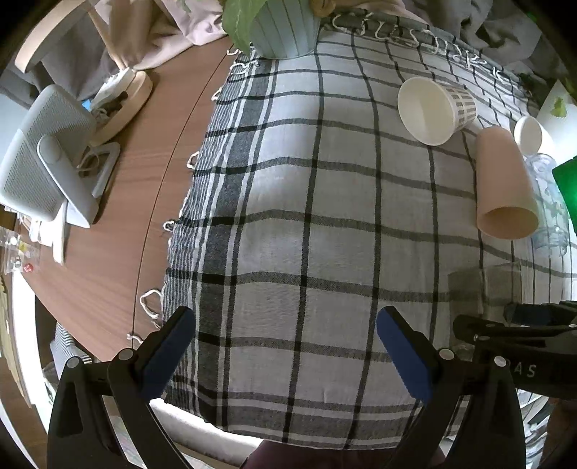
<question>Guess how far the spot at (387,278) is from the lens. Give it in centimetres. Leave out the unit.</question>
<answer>17.0</answer>
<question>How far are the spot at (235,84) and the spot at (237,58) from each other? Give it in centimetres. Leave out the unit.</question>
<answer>8.1</answer>
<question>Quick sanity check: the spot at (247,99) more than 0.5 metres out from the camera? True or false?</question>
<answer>false</answer>
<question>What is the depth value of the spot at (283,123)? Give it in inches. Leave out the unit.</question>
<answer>8.3</answer>
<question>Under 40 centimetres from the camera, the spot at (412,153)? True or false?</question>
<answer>true</answer>
